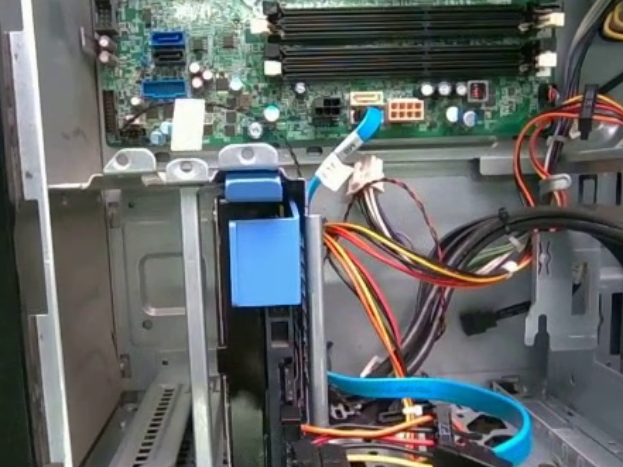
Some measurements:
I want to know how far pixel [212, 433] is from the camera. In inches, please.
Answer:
Estimated at 6.8 inches.
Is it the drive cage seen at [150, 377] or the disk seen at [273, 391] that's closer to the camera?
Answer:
It looks like the disk is nearer.
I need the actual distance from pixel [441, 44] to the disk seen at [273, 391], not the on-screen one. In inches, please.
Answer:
My estimate is 8.4 inches.
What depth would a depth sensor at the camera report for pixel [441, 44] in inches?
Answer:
It's about 11.9 inches away.
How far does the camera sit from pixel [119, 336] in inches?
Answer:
Depth: 12.3 inches.
